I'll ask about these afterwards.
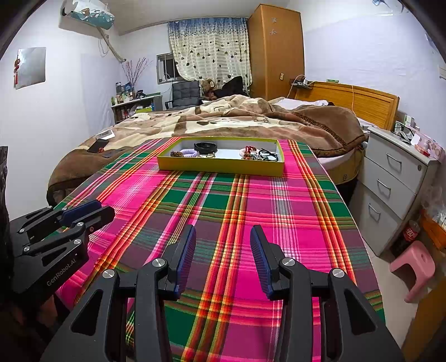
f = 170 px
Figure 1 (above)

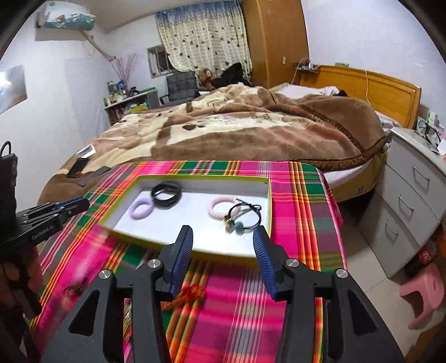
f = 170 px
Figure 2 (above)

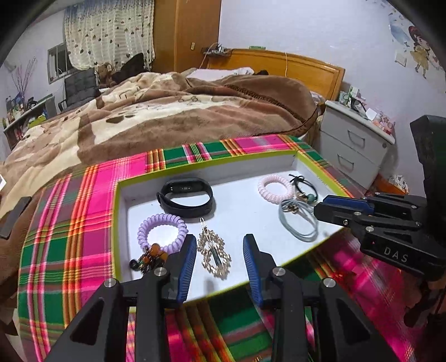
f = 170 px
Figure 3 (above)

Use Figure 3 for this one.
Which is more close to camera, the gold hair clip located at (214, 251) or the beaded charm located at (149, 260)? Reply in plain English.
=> It looks like the beaded charm is nearer.
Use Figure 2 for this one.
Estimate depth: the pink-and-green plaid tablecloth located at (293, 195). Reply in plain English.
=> Its depth is about 11.6 in.
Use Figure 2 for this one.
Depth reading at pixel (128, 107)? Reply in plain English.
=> Its depth is about 81.6 in.
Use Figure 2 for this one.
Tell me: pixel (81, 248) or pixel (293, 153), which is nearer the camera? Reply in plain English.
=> Pixel (81, 248), by the look of it.
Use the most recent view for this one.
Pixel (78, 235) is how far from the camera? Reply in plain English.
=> Its depth is about 6.2 in.
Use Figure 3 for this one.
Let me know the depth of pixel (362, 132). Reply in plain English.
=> Close to 22.2 in.
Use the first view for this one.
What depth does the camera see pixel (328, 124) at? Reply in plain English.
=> Around 31.7 in.
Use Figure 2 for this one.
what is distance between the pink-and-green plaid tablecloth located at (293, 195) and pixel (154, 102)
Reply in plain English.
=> About 99.6 in.
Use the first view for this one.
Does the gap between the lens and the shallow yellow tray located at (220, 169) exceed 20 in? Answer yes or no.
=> No.
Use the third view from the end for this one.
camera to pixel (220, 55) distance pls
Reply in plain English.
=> Maybe 86.1 in.
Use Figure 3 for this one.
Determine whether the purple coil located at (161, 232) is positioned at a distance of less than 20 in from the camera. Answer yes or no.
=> Yes.
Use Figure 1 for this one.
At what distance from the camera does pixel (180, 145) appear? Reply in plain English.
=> 19.4 in or so.
